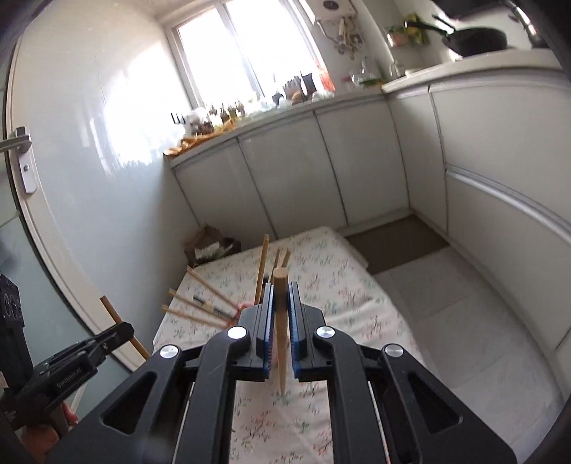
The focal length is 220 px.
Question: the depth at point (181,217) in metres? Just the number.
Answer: 1.057

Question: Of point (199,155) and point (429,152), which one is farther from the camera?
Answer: point (199,155)

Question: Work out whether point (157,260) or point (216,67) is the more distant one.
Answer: point (216,67)

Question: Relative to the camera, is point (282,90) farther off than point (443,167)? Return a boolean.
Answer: True

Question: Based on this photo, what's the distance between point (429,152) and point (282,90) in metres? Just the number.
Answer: 1.143

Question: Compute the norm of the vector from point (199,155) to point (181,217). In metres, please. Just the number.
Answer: 0.334

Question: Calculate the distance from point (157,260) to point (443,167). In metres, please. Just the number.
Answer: 1.213

